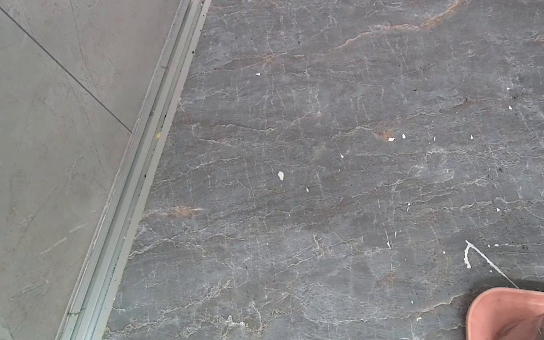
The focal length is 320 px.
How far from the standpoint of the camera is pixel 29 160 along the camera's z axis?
1.105 feet

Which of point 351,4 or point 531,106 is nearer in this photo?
point 531,106

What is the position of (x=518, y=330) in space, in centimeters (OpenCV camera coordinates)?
(18.9, 11.5, 21.6)

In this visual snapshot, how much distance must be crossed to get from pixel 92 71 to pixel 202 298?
0.279 meters

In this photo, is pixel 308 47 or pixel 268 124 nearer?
pixel 268 124

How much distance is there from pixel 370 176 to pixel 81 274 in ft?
1.194

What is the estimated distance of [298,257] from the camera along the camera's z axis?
31.6cm

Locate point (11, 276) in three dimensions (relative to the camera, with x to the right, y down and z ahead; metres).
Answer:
(-0.250, 0.099, 0.328)

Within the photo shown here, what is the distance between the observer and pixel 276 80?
1.334 ft

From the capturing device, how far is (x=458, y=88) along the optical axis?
355 mm

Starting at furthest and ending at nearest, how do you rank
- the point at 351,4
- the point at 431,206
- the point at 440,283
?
the point at 351,4, the point at 431,206, the point at 440,283

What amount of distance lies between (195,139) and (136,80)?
152 millimetres

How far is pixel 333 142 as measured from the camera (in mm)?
358

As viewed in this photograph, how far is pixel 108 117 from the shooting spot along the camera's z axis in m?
0.430

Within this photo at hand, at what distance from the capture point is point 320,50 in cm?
41.2

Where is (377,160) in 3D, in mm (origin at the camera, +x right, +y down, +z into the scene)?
(119, -10, 340)

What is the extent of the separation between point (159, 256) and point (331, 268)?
183mm

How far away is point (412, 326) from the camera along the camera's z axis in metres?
0.271

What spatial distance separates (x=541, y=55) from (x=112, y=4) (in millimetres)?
521

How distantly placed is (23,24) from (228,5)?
0.242m

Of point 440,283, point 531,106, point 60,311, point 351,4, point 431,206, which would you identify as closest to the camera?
point 440,283

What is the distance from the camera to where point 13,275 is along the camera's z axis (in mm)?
331
